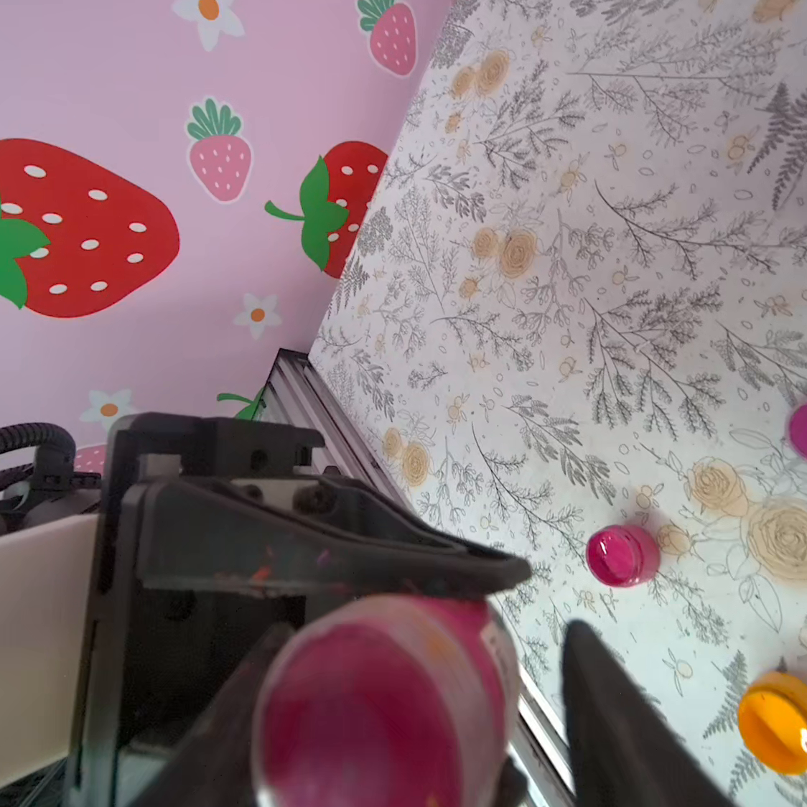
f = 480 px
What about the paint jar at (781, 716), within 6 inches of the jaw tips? no
